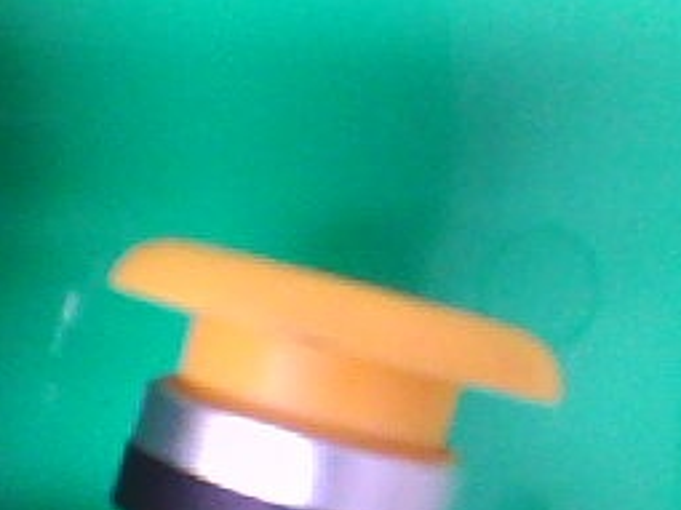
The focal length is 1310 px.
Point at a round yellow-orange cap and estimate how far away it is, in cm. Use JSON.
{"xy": [348, 361], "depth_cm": 9.9}
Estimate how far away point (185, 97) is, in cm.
15.4
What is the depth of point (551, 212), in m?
0.16
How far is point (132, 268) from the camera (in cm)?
10.5
